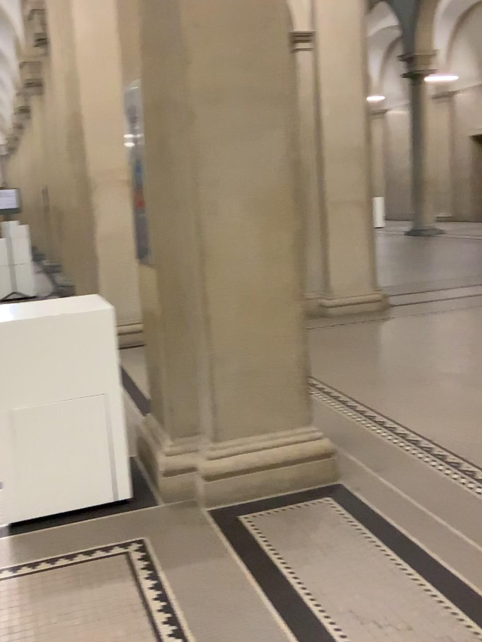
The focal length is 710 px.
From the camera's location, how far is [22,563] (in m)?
3.04

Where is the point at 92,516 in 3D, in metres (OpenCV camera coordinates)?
(-0.71, 0.94, 3.46)

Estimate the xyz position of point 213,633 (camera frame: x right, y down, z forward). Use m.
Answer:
(-0.10, 1.07, 2.50)

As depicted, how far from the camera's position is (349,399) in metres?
4.89

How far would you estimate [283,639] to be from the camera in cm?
245

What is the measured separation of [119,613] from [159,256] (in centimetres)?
168

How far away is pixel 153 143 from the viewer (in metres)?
3.39

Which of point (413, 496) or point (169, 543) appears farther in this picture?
point (413, 496)

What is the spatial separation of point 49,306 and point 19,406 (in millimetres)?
501

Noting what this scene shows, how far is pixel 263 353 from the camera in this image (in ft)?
11.7

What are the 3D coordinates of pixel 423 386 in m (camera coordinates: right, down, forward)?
(1.27, 0.46, 5.02)

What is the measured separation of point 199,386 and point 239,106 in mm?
1394

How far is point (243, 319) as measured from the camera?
3.52 meters

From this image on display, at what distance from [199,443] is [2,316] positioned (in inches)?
45.4

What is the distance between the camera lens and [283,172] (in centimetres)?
345

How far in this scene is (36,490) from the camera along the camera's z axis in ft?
11.2

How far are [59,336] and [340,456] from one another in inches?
66.3

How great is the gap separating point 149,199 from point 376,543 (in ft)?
6.24

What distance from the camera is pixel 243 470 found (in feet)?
11.8
